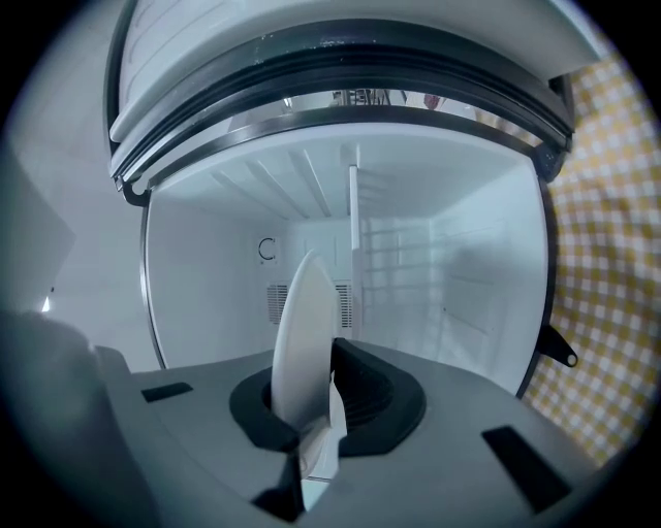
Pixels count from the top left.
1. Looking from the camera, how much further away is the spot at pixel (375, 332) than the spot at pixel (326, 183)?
about 0.139 m
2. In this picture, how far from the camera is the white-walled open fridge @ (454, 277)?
about 0.212 m
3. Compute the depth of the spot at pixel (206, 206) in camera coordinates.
about 0.176 m
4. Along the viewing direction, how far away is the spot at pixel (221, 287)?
about 0.235 m
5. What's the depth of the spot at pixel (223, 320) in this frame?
about 0.233 m
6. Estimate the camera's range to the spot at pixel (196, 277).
about 0.188 m
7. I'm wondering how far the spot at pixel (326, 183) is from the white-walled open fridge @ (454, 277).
about 0.237 m
